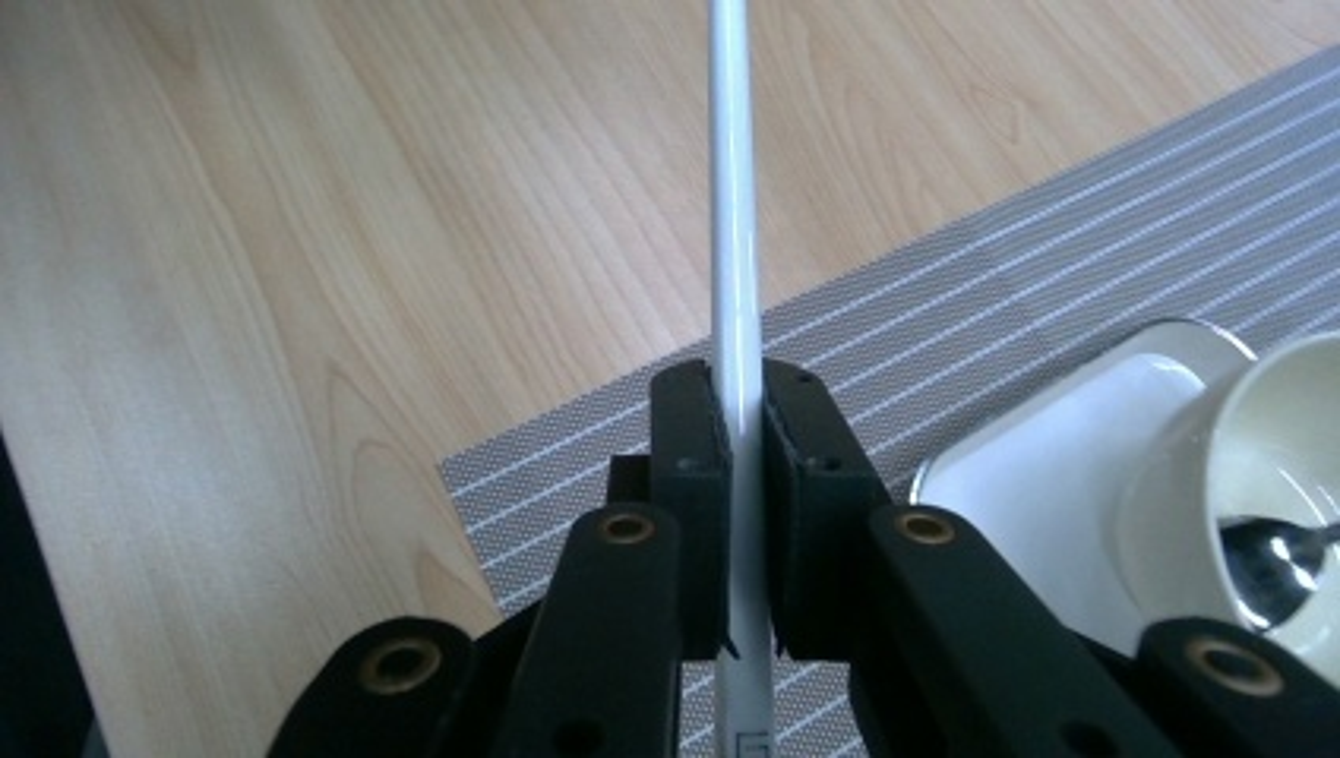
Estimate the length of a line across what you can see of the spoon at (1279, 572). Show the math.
Actual size ≈ 3.2 cm
Endpoints: (1279, 519), (1279, 623)
Apparent size = 623 − 519 = 104 px
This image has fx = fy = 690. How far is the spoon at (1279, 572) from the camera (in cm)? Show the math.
Distance = focal length × actual size ÷ apparent size = 690 × 3.2 ÷ 104 = 21.2 cm
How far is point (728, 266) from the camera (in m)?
0.098
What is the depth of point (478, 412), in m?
0.237
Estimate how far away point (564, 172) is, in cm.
26.7
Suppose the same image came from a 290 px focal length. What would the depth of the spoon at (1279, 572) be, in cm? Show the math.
Distance = focal length × actual size ÷ apparent size = 290 × 3.2 ÷ 104 = 8.9 cm
